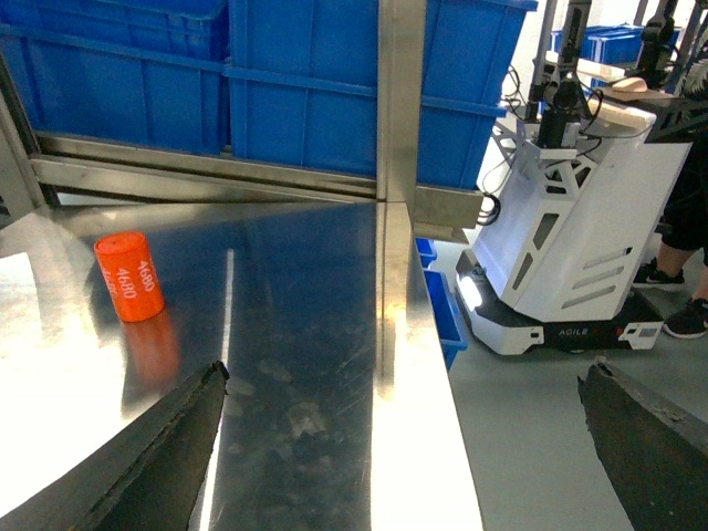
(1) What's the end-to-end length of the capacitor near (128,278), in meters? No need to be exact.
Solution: 0.09
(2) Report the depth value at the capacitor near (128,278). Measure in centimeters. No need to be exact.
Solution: 43
